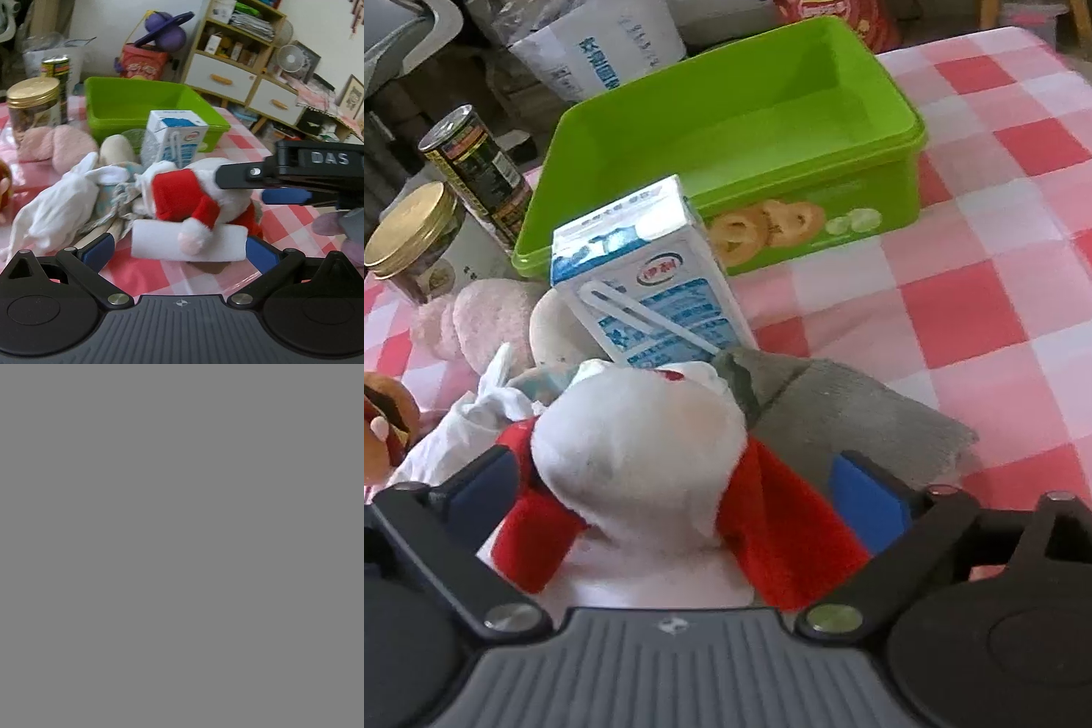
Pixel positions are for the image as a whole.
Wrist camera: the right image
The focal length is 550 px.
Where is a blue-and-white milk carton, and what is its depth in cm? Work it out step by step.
Position in the image: (647, 282)
Endpoints: (579, 321), (715, 259)
Size in the image = sqrt((715 - 579)^2 + (321 - 259)^2) = 149 px
Actual size ≈ 6.4 cm
Distance = focal length * actual size / size in the image = 550 * 6.4 / 149 = 23.6 cm
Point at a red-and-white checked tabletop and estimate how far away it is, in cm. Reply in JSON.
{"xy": [1073, 274], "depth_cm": 22.5}
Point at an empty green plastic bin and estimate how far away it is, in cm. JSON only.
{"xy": [742, 142], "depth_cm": 41.4}
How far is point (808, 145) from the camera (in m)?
0.38
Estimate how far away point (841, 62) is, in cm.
38.2
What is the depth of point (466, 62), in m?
1.63
